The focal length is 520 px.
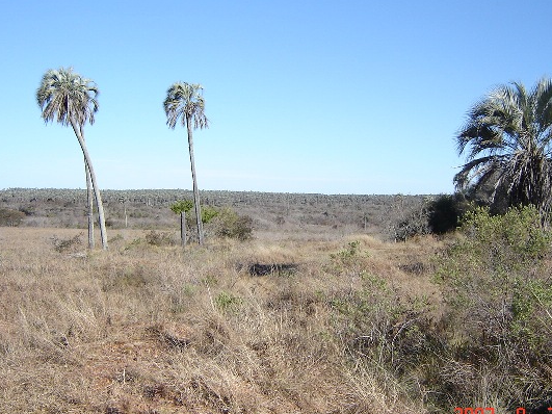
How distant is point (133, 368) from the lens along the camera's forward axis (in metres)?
5.41

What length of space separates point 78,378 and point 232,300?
2.27 meters

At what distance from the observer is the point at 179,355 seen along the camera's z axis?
5585 mm

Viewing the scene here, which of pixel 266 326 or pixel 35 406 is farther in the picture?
pixel 266 326

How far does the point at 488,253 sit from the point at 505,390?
1682 millimetres

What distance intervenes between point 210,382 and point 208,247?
1788 cm

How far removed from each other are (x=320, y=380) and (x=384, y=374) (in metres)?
0.61

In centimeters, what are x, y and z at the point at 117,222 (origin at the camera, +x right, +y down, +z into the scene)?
(-1456, 140, 4803)

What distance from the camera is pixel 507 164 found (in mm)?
11018

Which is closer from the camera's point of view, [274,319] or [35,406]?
[35,406]

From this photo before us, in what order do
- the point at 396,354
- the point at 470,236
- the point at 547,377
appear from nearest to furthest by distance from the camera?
the point at 547,377 → the point at 396,354 → the point at 470,236

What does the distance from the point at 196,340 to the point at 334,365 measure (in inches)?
71.9

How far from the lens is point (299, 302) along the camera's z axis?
27.9ft

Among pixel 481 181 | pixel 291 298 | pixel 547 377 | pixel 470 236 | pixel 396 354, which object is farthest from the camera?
pixel 481 181

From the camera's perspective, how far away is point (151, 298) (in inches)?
361

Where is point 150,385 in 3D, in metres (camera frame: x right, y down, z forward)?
(-1.22, 1.73, 5.02)

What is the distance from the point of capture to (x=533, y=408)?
4296mm

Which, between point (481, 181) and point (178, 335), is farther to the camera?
point (481, 181)

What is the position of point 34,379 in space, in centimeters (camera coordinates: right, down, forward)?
(-243, 174, 526)

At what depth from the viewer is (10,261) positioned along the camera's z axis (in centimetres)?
1406

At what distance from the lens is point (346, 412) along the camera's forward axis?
171 inches

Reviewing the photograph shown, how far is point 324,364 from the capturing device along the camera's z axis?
5.28 metres

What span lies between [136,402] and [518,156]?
943cm
